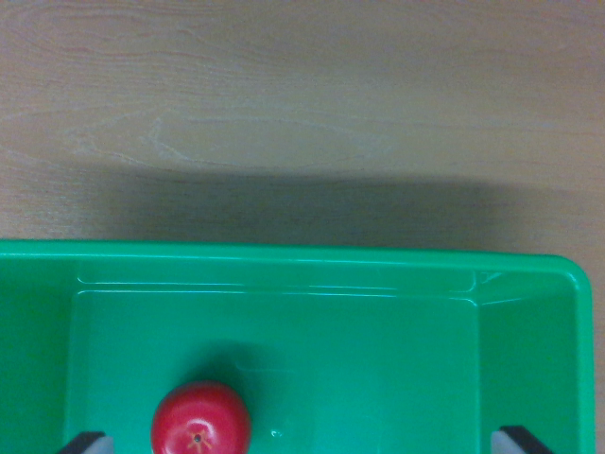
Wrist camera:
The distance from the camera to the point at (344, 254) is 37.3 cm.
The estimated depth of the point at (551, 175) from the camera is 52.2 cm.
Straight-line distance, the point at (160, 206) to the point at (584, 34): 41.5 cm.
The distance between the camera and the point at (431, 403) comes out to 49.7 cm.
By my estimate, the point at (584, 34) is 53.5 cm from the camera.
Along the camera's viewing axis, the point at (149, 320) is 48.6 cm out.
